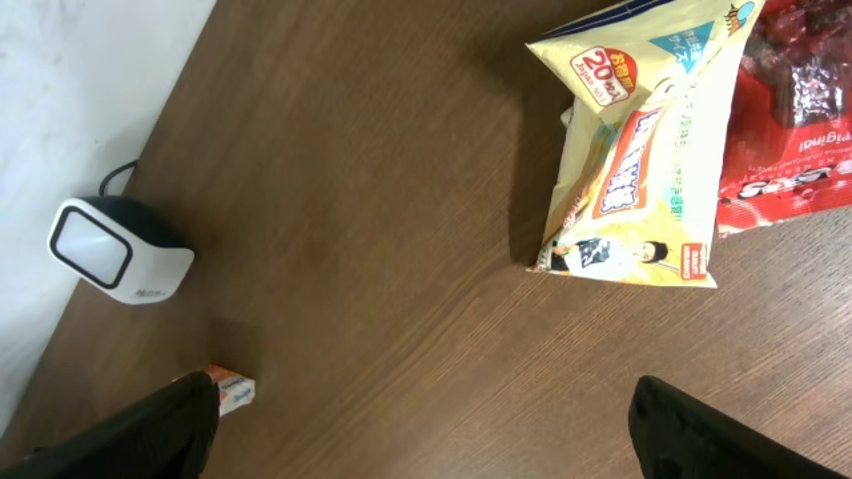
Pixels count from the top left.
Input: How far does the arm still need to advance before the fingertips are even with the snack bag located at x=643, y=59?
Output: Still 19.0 cm.
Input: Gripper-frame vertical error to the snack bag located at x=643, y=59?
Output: The gripper should go 6.3 cm up.
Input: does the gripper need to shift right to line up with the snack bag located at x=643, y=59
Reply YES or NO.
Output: YES
